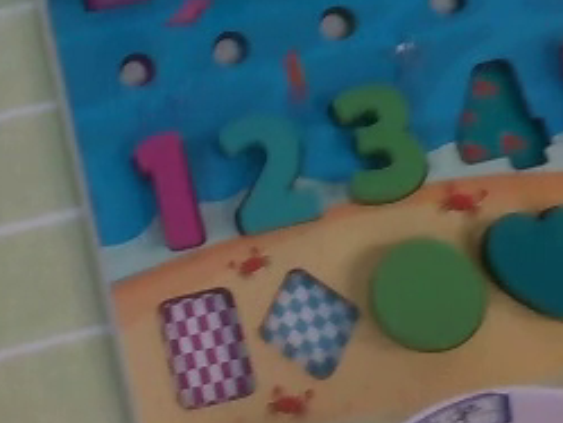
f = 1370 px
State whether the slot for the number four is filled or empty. Empty
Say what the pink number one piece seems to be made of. It seems to be made of painted wood.
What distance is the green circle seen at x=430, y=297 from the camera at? The distance between the lens and the green circle seen at x=430, y=297 is 43.7 cm.
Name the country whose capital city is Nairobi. Kenya
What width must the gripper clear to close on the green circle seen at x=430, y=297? In reality, the green circle seen at x=430, y=297 is 3.7 cm wide.
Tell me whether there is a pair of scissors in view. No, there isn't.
